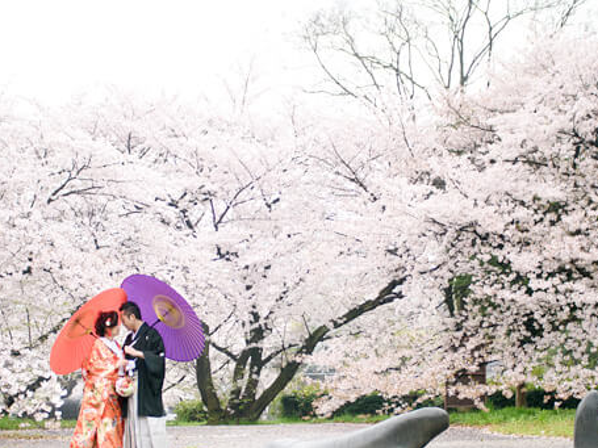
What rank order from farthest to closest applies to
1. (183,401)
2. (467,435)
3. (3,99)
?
(183,401)
(3,99)
(467,435)

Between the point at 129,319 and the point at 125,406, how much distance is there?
1.11 metres

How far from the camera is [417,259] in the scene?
23650mm

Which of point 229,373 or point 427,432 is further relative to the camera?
point 229,373

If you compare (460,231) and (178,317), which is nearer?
(178,317)

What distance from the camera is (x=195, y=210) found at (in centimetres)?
2477

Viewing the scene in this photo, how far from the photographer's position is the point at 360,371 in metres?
23.1

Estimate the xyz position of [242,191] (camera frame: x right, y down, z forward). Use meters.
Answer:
(-1.36, -0.78, 25.02)

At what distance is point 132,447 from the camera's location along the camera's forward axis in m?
12.6

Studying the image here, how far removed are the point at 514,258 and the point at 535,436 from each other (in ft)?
15.7

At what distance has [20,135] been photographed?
21352 millimetres

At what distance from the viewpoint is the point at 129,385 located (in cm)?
1276

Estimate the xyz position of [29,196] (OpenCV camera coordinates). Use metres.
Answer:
(-5.38, -0.54, 20.83)

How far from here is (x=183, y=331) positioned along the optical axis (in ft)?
44.5

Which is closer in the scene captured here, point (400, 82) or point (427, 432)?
point (427, 432)

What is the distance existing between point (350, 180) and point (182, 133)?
4357 mm

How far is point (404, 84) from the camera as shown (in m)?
31.2

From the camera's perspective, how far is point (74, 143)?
20.9 meters

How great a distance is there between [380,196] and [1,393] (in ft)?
31.1

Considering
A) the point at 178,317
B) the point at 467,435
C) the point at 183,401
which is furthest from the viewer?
the point at 183,401

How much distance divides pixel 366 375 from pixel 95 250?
6.52m

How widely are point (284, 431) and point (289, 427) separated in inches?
48.3

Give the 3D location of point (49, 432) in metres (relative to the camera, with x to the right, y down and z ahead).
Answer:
(-4.96, 4.15, 20.51)
